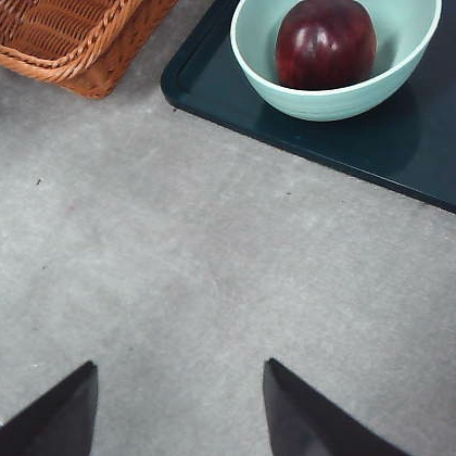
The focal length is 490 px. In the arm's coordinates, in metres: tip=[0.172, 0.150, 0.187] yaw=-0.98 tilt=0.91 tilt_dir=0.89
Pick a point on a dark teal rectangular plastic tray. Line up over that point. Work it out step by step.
Dark teal rectangular plastic tray: pixel (438, 143)
Going straight down, the gripper lands at: (284, 451)
Error right in the image: about 0.109 m
Error up in the image: about 0.173 m
Image right, in the arm's axes = (cos(yaw), sin(yaw)) = (cos(-0.98), sin(-0.98)) = (0.557, -0.830)
Image up, in the arm's axes = (-sin(yaw), cos(yaw)) = (0.830, 0.557)
Move = error right * image right + error up * image up = 0.109 * (0.557, -0.830) + 0.173 * (0.830, 0.557) = (0.204, 0.006) m
New position = tip + move = (0.172, 0.150) + (0.204, 0.006) = (0.376, 0.156) m
Distance to move = sqrt(0.204^2 + 0.006^2) = 0.204 m
Already lined up (within 0.02 m)? 0.204 >= 0.02, so no
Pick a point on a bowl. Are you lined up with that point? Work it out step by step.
Bowl: pixel (404, 22)
Going straight down, the gripper lands at: (284, 451)
Error right in the image: about 0.102 m
Error up in the image: about 0.244 m
Image right, in the arm's axes = (cos(yaw), sin(yaw)) = (cos(-0.98), sin(-0.98)) = (0.557, -0.830)
Image up, in the arm's axes = (-sin(yaw), cos(yaw)) = (0.830, 0.557)
Move = error right * image right + error up * image up = 0.102 * (0.557, -0.830) + 0.244 * (0.830, 0.557) = (0.259, 0.051) m
New position = tip + move = (0.172, 0.150) + (0.259, 0.051) = (0.431, 0.201) m
Distance to move = sqrt(0.259^2 + 0.051^2) = 0.264 m
Lined up (within 0.02 m)? 0.264 >= 0.02, so no
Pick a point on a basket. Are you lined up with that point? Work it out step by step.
Basket: pixel (33, 33)
Going straight down, the gripper lands at: (284, 451)
Error right in the image: about -0.191 m
Error up in the image: about 0.359 m
Image right, in the arm's axes = (cos(yaw), sin(yaw)) = (cos(-0.98), sin(-0.98)) = (0.557, -0.830)
Image up, in the arm's axes = (-sin(yaw), cos(yaw)) = (0.830, 0.557)
Move = error right * image right + error up * image up = -0.191 * (0.557, -0.830) + 0.359 * (0.830, 0.557) = (0.192, 0.358) m
New position = tip + move = (0.172, 0.150) + (0.192, 0.358) = (0.364, 0.508) m
Distance to move = sqrt(0.192^2 + 0.358^2) = 0.406 m
Lined up (within 0.02 m)? 0.406 >= 0.02, so no
